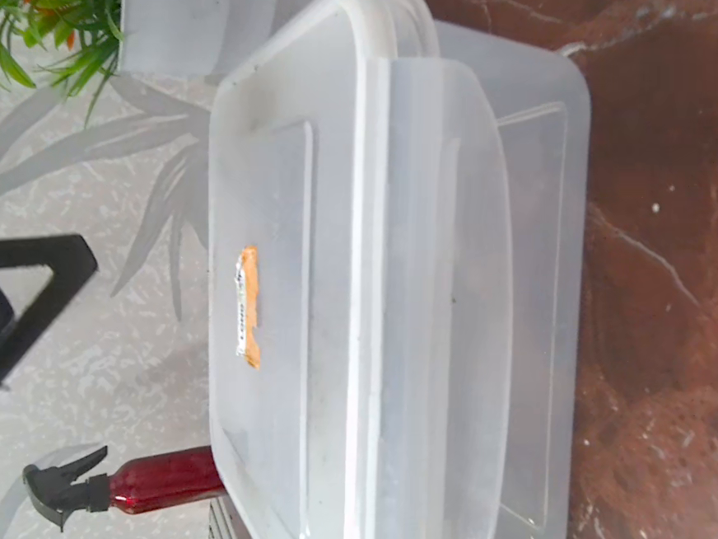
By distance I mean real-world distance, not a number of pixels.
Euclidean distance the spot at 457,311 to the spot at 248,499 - 12.8 centimetres
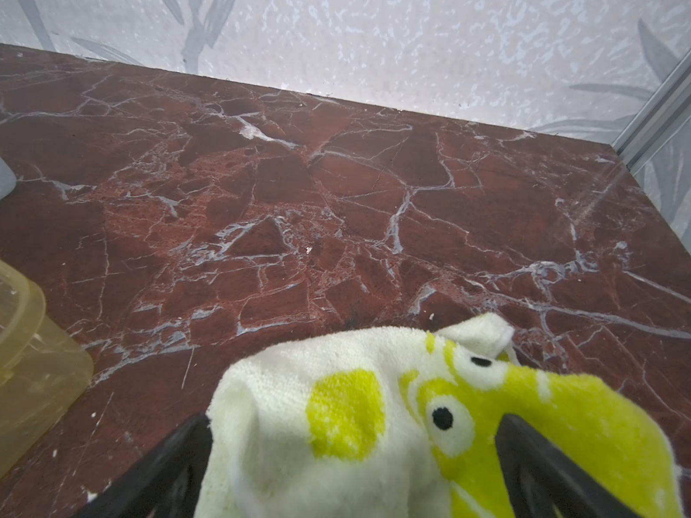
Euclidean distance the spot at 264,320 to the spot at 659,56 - 50.6 centimetres
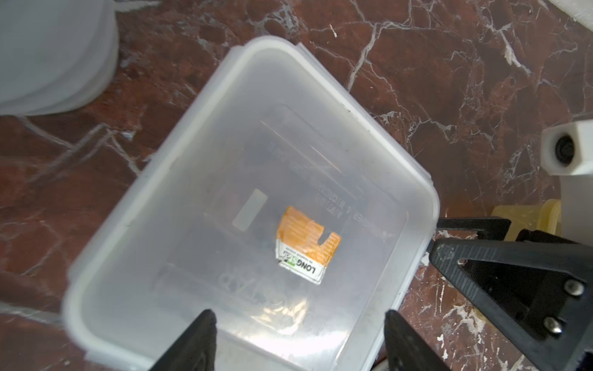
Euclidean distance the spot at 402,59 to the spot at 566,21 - 35.7 centimetres
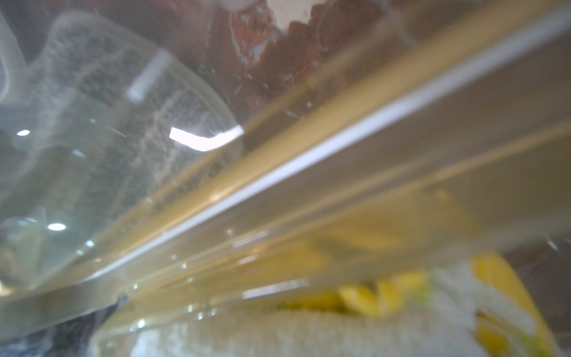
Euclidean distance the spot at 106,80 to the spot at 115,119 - 1.9 centimetres
